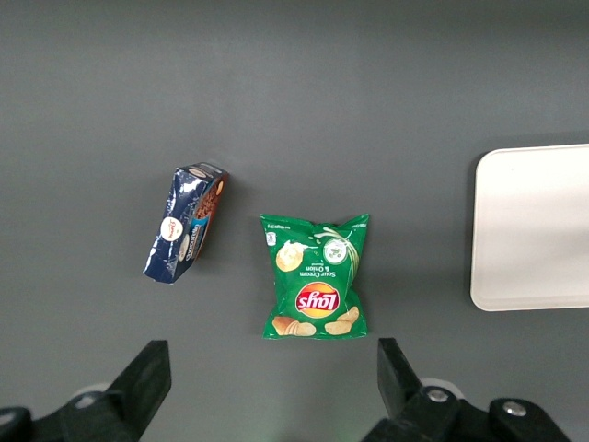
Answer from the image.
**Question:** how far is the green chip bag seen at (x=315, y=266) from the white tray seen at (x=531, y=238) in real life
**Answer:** ~351 millimetres

